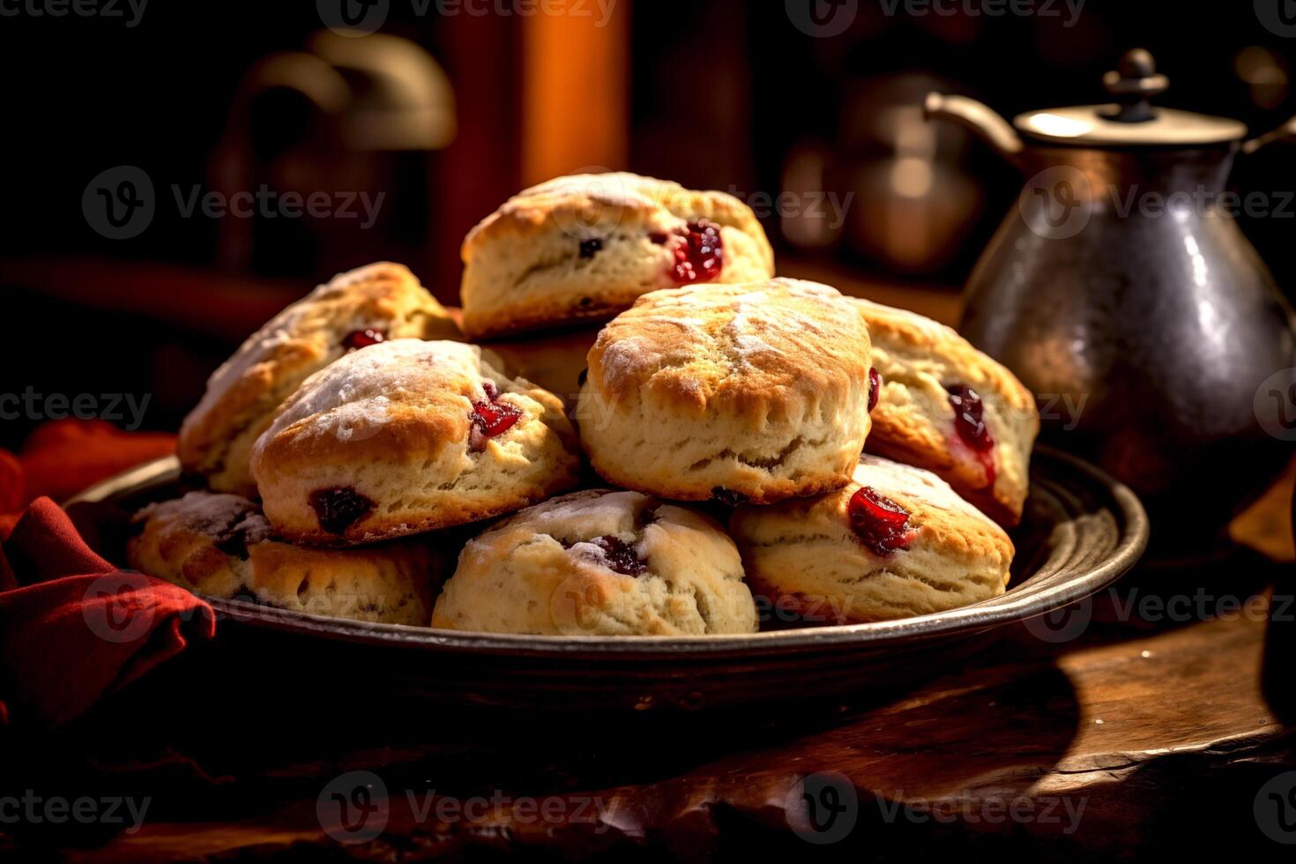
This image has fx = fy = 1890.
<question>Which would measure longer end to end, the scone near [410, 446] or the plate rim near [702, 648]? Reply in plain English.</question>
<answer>In real life, the plate rim.</answer>
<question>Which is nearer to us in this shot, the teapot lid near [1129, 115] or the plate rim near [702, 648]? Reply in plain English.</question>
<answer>the plate rim</answer>
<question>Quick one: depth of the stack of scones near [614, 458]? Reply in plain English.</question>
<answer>That's 46.3 cm.</answer>
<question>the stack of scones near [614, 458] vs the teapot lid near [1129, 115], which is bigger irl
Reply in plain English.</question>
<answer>It's the stack of scones.</answer>
